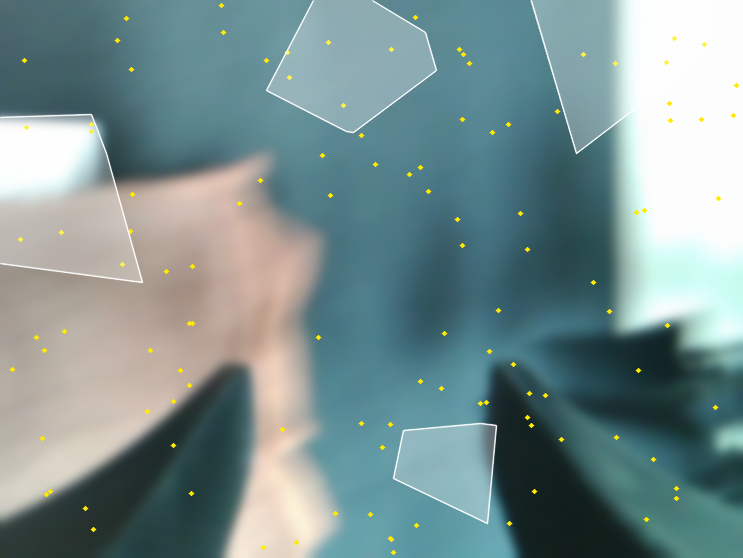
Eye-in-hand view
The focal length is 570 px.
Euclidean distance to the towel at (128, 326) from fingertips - 9.9 centimeters
